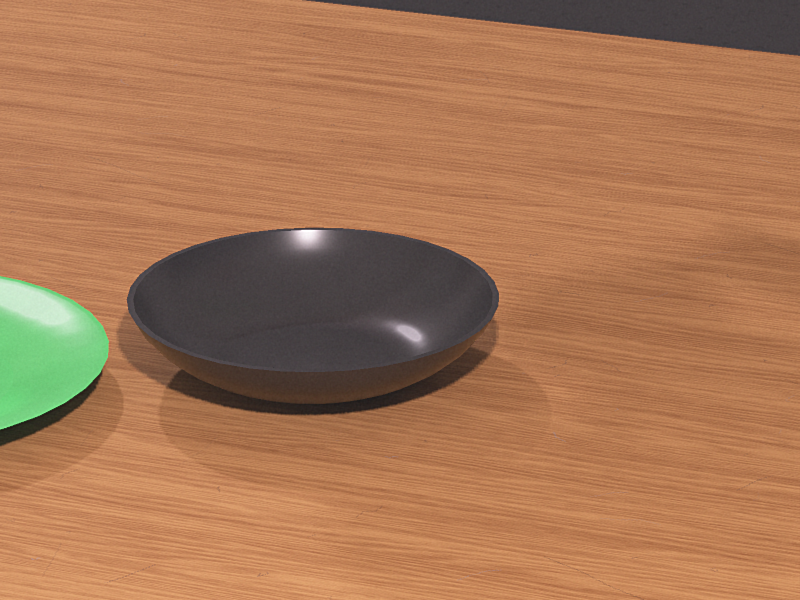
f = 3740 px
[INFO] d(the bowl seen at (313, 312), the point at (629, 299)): 0.5 feet
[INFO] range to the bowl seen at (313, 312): 5.8 feet
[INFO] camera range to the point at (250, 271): 5.8 feet
